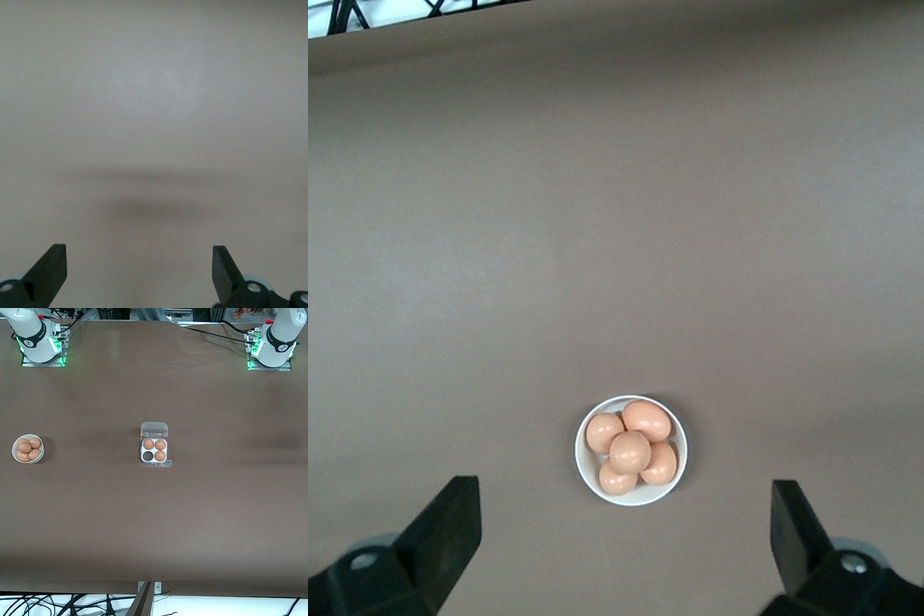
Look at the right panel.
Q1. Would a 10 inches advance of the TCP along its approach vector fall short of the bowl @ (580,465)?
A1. yes

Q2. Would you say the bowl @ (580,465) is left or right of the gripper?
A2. left

